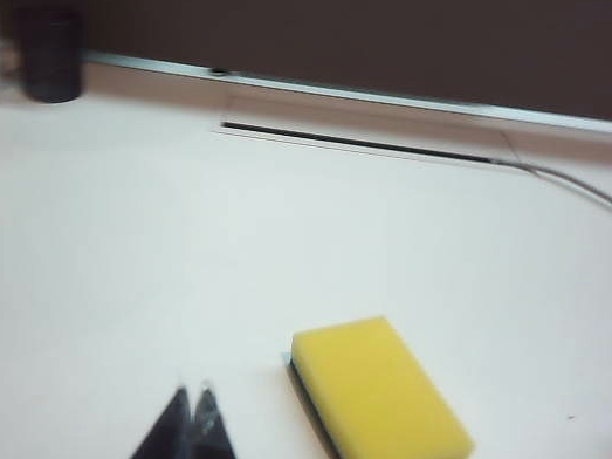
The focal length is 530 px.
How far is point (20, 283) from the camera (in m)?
0.418
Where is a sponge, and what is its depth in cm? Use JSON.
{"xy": [392, 429], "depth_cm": 31.1}
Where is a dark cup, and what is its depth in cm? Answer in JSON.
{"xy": [48, 31], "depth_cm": 62.0}
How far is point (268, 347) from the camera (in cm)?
39.0
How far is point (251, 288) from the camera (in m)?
0.438
